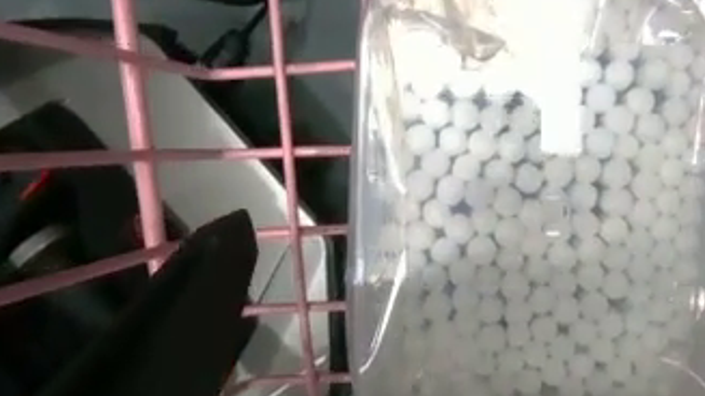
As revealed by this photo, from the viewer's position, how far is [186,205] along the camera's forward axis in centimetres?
69.4

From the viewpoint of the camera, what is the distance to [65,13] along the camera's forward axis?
91.0cm

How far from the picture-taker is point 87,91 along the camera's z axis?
683 millimetres

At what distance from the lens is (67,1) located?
90.5 centimetres

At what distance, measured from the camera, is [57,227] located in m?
0.730

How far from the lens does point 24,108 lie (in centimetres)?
70.1

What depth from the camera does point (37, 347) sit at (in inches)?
27.98

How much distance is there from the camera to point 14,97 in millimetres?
702

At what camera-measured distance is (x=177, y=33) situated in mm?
832
